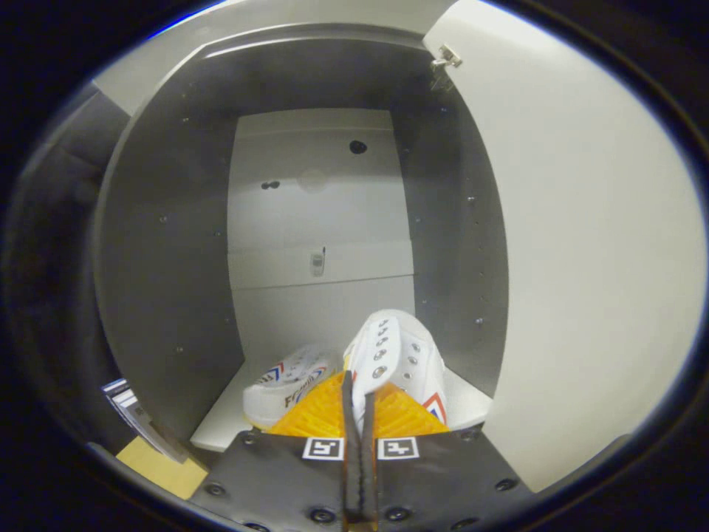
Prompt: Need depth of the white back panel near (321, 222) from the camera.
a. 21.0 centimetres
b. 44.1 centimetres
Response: b

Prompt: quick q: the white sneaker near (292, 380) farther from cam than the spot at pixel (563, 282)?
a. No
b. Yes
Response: b

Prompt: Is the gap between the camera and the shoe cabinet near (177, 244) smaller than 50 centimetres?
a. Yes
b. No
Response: a

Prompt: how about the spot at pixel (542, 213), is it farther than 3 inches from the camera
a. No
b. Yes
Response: b

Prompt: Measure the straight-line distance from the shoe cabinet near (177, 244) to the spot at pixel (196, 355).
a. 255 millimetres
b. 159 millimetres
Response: b

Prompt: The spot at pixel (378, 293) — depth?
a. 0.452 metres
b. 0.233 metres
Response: a

